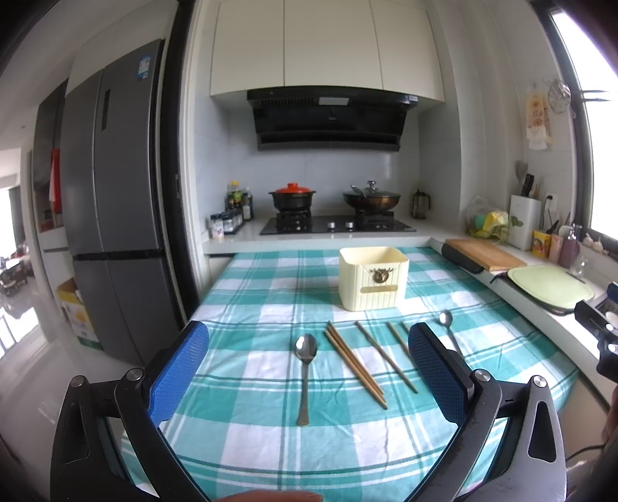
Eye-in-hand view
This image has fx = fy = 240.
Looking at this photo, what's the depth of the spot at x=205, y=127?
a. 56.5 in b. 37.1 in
b
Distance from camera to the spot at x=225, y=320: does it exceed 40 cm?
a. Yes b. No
a
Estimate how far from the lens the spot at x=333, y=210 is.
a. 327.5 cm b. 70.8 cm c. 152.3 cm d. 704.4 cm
c
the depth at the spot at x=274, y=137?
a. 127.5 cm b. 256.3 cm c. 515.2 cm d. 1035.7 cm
a
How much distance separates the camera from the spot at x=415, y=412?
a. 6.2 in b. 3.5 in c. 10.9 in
c
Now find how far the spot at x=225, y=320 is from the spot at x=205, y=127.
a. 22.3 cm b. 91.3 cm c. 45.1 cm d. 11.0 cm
b
